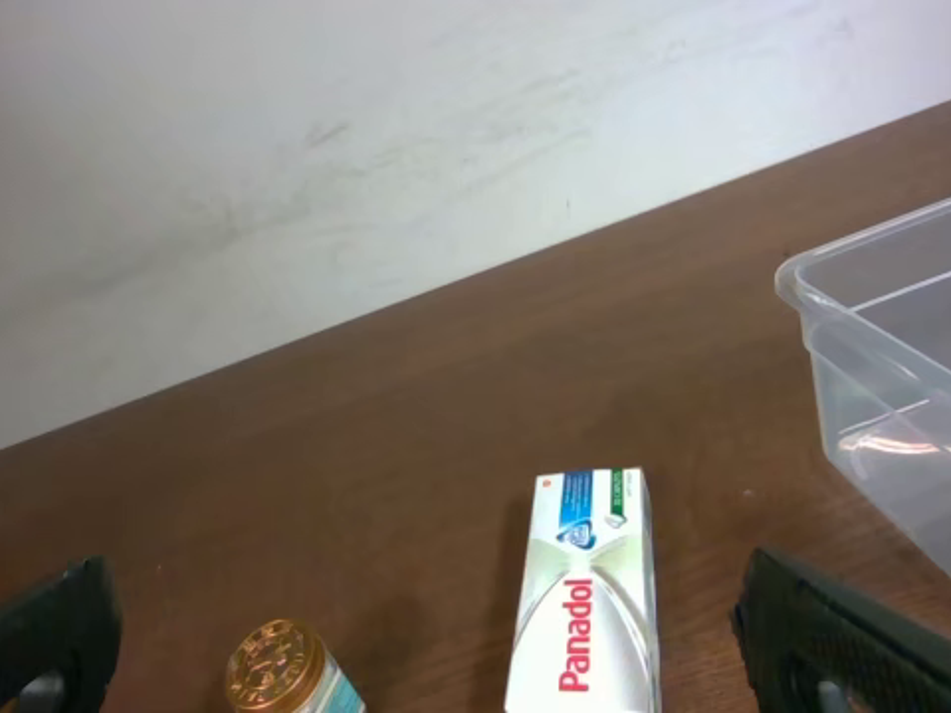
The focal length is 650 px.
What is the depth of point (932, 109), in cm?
58.7
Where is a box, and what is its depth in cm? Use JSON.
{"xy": [583, 652], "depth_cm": 23.3}
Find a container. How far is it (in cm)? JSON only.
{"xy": [284, 676], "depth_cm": 22.9}
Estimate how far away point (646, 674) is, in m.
0.223
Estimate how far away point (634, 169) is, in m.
0.596
